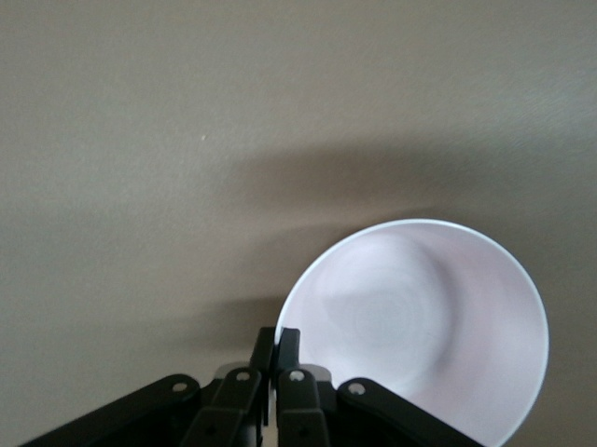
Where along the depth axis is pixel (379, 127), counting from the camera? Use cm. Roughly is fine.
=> ~18 cm.
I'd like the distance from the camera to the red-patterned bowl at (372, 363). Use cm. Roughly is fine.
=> Not found.
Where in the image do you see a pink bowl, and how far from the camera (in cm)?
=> (420, 327), 19 cm
